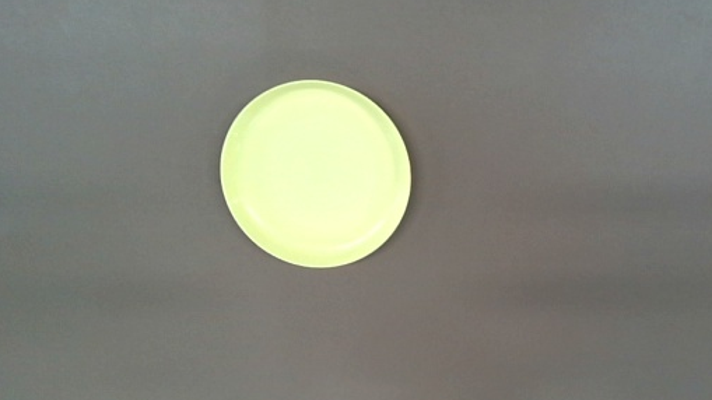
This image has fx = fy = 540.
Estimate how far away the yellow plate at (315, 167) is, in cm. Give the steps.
True span ~ 18.5 cm
Opposite edges: (221, 173), (410, 173)
Span in pixels = 410 - 221 = 189 px
Depth = focal length * true span / span in pixels = 540 * 18.5 / 189 = 52.9 cm
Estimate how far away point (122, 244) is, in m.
0.56
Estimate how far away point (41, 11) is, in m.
0.48
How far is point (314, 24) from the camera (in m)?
0.50
